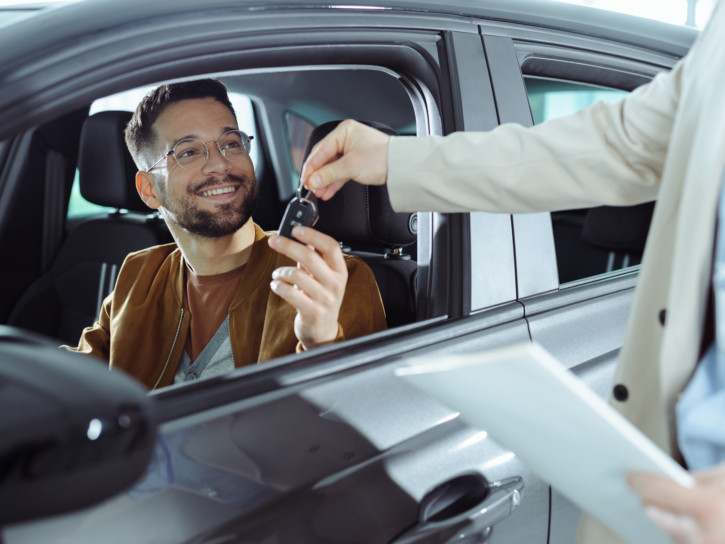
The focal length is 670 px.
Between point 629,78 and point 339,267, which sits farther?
point 629,78

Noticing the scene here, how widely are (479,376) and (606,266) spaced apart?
2.85m

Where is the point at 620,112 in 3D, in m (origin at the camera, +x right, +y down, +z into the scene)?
(0.42, -0.26, 1.08)

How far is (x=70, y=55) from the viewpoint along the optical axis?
91 centimetres

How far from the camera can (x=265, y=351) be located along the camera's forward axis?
5.14 feet

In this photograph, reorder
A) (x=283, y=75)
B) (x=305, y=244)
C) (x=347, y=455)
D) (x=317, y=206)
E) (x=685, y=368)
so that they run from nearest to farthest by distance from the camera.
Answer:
(x=685, y=368) → (x=347, y=455) → (x=305, y=244) → (x=317, y=206) → (x=283, y=75)

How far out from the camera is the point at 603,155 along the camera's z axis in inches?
42.5

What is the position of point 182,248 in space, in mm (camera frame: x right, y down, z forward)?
(-545, -71, 2013)

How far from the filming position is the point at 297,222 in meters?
1.29

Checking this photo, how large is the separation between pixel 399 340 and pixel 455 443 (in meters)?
0.21

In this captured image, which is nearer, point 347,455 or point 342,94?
point 347,455

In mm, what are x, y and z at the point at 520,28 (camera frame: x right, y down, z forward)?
(362, -558, 1531)

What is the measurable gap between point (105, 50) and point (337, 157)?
1.58 ft

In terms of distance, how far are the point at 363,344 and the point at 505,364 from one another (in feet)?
1.90

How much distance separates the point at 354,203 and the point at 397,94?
2664mm

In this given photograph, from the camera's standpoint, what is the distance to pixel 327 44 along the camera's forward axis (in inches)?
48.1

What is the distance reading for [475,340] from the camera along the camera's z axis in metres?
1.32

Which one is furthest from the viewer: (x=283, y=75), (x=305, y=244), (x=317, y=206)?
(x=283, y=75)

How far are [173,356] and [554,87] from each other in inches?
142

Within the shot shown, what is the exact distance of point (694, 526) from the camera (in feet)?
2.09

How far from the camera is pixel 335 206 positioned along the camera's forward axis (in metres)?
1.77

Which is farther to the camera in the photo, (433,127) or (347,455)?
(433,127)

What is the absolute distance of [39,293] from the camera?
9.43 feet
